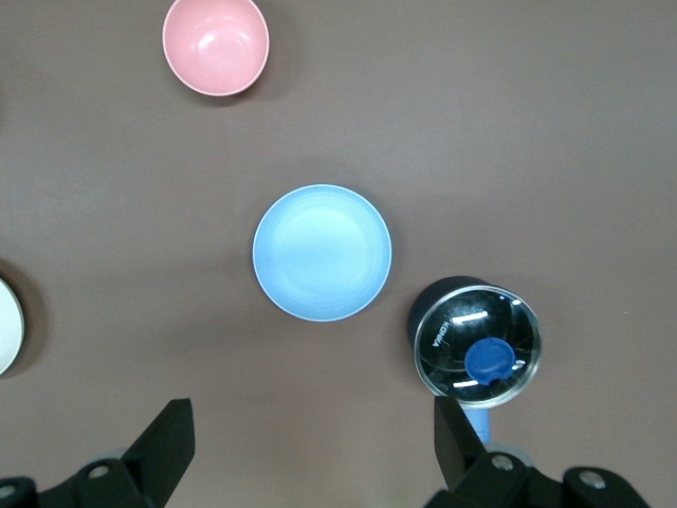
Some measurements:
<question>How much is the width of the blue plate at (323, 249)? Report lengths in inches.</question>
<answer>It measures about 7.9in.</answer>
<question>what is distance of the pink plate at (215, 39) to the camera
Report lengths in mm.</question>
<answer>559mm, roughly.</answer>
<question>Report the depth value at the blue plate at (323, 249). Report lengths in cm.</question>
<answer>That's 60.9cm.</answer>
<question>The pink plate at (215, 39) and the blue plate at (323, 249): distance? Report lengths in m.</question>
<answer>Somewhere around 0.327m.</answer>
